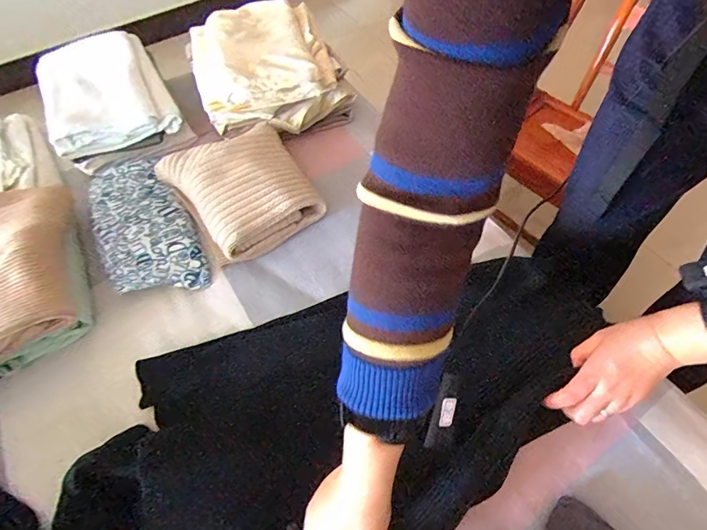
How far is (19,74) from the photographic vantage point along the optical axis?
1.77 meters

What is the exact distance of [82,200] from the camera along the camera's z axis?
2.299ft

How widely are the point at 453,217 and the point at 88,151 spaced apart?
679mm

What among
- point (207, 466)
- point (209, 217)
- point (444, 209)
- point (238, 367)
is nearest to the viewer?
point (444, 209)

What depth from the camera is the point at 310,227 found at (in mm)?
665

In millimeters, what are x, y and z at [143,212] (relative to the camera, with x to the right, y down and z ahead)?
(-313, -79, 679)

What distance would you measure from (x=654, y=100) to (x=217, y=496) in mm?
645

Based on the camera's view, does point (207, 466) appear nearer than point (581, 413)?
No

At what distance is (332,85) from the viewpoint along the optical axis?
756 mm

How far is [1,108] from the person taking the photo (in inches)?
61.43

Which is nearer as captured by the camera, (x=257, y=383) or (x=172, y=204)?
(x=257, y=383)

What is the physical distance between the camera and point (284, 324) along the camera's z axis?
22.53 inches

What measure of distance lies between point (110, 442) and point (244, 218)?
31.0 cm

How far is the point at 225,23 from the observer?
785mm

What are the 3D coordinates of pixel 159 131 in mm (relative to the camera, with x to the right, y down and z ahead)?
(-321, -223, 751)

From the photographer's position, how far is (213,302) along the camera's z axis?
60.7 cm

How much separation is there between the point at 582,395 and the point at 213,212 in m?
0.53

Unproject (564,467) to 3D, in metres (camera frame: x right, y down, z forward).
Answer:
(0.232, 0.223, 0.449)

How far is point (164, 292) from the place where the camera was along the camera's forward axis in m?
0.62

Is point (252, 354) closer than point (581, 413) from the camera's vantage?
No

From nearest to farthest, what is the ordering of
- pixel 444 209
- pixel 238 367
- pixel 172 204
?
1. pixel 444 209
2. pixel 238 367
3. pixel 172 204

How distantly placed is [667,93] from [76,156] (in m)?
0.83

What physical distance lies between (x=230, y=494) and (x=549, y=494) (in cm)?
33.6
